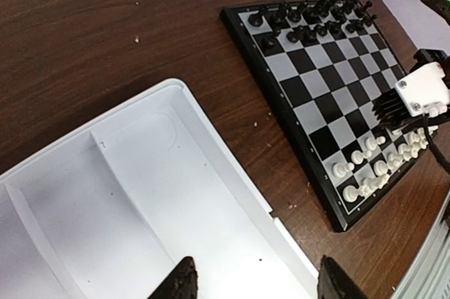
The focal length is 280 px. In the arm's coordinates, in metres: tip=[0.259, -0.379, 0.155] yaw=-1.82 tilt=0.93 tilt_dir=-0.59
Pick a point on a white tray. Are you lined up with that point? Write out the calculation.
White tray: at (88, 222)
Spot straight below the gripper: (188, 255)
Offset right in the picture ≈ -0.085 m
Offset up in the picture ≈ 0.018 m
Picture right, in the arm's axes = (cos(yaw), sin(yaw)) = (cos(-1.82), sin(-1.82)) = (-0.247, -0.969)
Picture up, in the arm's axes = (-sin(yaw), cos(yaw)) = (0.969, -0.247)
Move = offset right × picture right + offset up × picture up = -0.085 × (-0.247, -0.969) + 0.018 × (0.969, -0.247) = (0.038, 0.078) m
Target = tip + move = (0.259, -0.379) + (0.038, 0.078) = (0.297, -0.301) m
Distance to move = √(0.038² + 0.078²) = 0.087 m
Lined up (within 0.02 m)? 0.087 ≥ 0.02, so no
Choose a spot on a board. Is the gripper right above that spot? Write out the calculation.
Board: at (320, 83)
Spot straight below the gripper: (188, 255)
Offset right in the picture ≈ 0.135 m
Offset up in the picture ≈ 0.191 m
Picture right, in the arm's axes = (cos(yaw), sin(yaw)) = (cos(-1.82), sin(-1.82)) = (-0.247, -0.969)
Picture up, in the arm's axes = (-sin(yaw), cos(yaw)) = (0.969, -0.247)
Move = offset right × picture right + offset up × picture up = 0.135 × (-0.247, -0.969) + 0.191 × (0.969, -0.247) = (0.152, -0.178) m
Target = tip + move = (0.259, -0.379) + (0.152, -0.178) = (0.411, -0.557) m
Distance to move = √(0.152² + (-0.178)²) = 0.234 m
Lined up (within 0.02 m)? 0.234 ≥ 0.02, so no
